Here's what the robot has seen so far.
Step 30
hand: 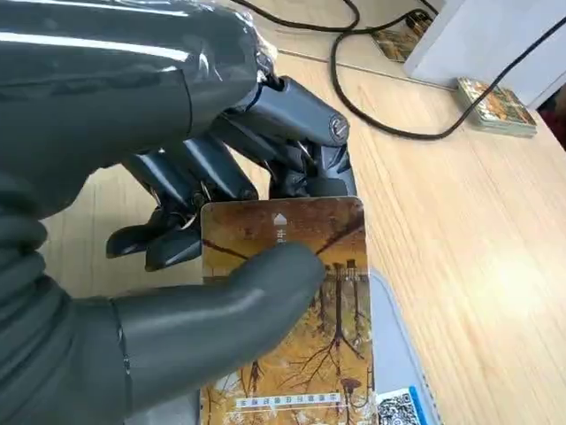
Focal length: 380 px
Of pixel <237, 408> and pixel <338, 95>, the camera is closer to pixel <237, 408>.
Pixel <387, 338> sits 19.5 cm from the camera.
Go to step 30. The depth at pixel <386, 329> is 19.8 cm.
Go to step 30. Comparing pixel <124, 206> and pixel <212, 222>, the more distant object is pixel <124, 206>.
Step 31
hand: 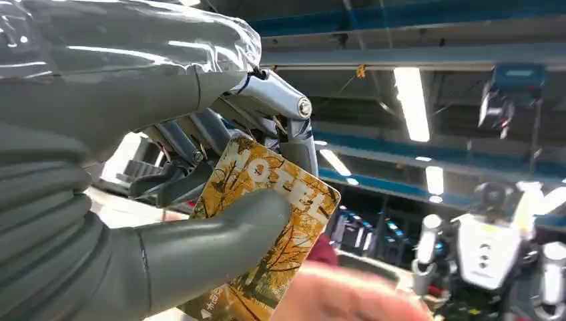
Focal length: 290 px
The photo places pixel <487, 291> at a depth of 141.5 cm.
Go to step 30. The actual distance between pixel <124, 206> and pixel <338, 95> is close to 19.3 cm.
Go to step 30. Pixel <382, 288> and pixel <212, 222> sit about 12.1 cm from each other.
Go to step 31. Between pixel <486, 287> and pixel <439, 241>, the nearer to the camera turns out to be pixel <486, 287>.
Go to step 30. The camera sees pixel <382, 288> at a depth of 21.3 cm.
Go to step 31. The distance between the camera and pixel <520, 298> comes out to 139.5 cm.
